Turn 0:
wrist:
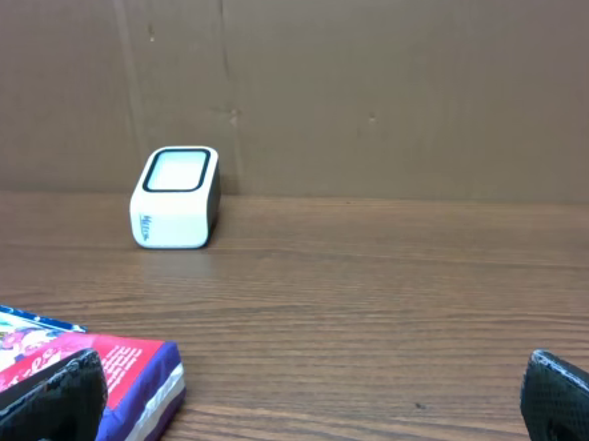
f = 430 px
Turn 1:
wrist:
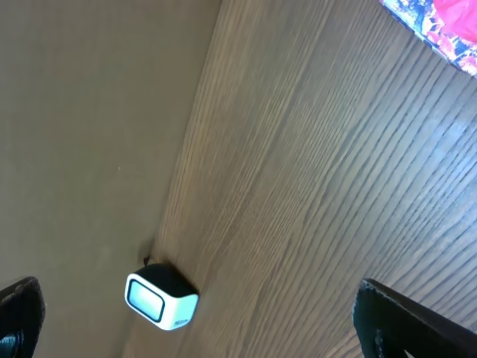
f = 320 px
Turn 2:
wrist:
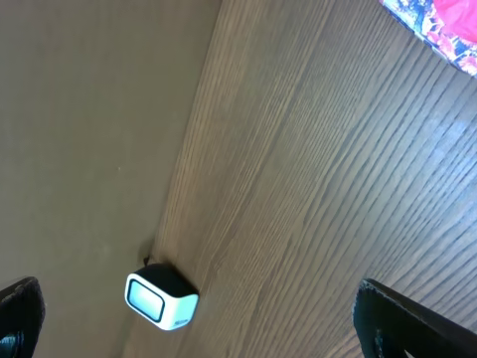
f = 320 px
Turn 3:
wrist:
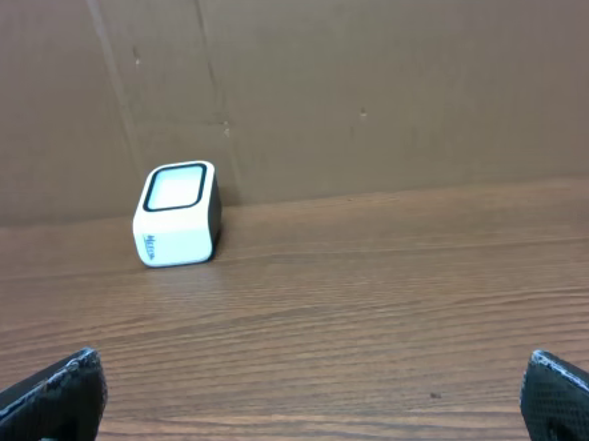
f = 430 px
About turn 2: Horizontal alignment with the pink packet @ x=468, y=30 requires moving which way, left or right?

right

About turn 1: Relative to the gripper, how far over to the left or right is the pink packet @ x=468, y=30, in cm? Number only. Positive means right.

19.8

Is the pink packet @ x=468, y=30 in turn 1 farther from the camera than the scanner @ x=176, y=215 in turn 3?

No

